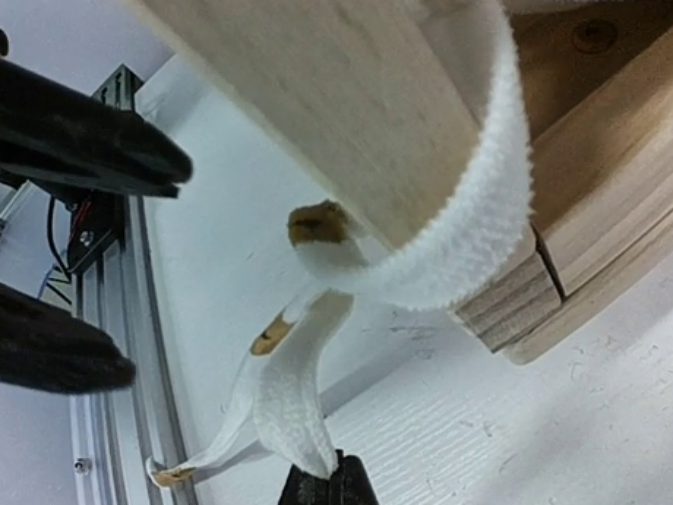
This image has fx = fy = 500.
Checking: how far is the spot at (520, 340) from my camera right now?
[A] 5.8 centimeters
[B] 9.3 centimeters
B
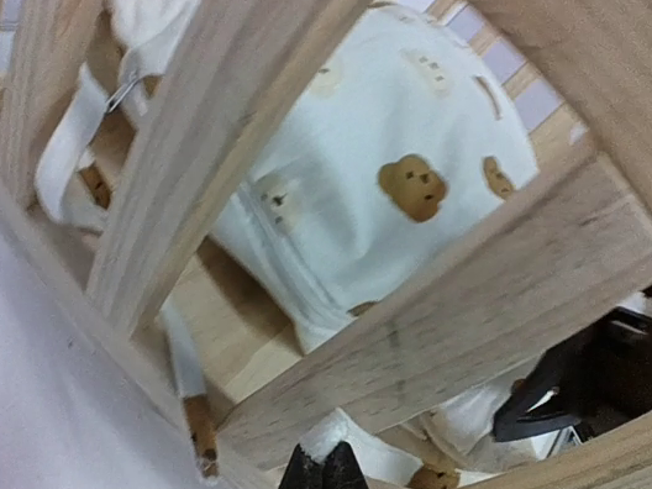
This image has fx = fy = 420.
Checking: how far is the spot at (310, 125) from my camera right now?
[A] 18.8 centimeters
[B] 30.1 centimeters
A
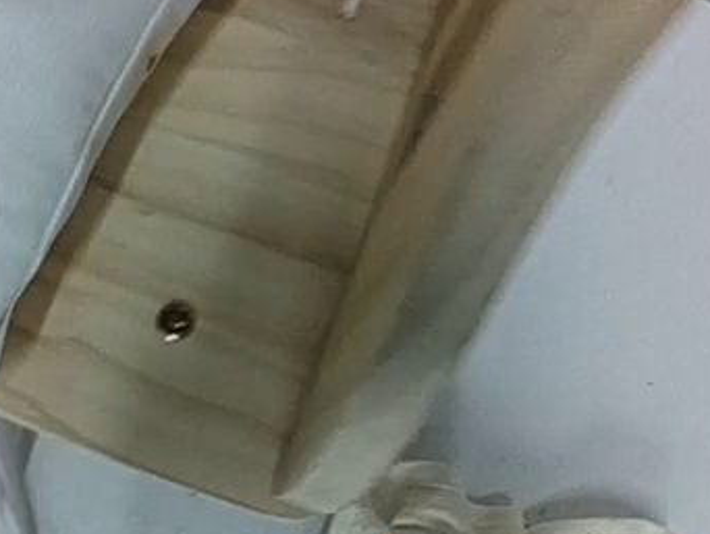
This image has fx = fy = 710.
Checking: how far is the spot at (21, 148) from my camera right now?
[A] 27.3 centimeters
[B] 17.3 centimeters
B
